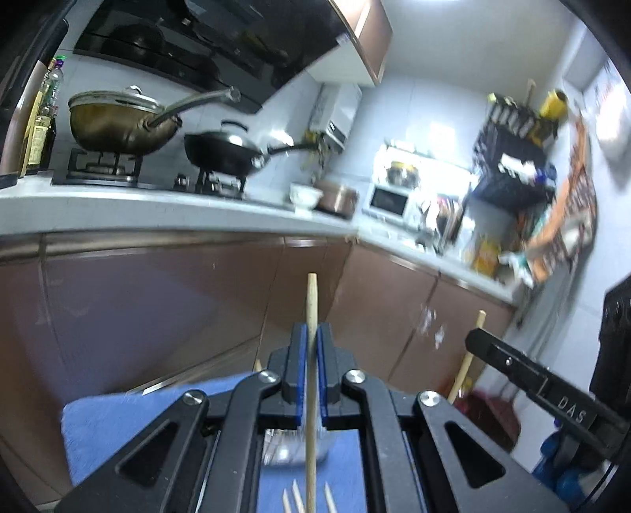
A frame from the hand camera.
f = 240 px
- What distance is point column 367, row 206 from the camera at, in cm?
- 166 cm
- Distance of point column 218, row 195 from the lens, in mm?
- 536 mm
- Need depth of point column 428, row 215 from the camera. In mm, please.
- 1438 mm
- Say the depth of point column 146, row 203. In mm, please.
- 272 mm
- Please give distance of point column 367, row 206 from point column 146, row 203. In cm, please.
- 155 cm
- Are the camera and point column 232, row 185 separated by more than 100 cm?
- no
